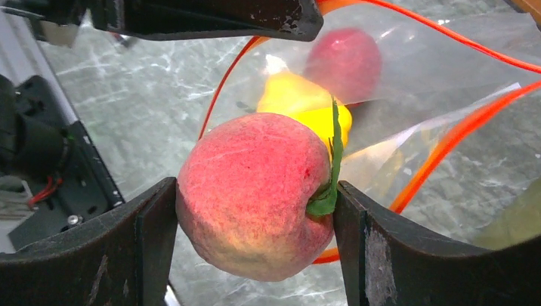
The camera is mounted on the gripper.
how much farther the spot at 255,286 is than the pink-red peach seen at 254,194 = 200 millimeters
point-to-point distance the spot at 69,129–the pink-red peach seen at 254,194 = 343 millimeters
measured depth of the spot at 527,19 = 335 millimeters
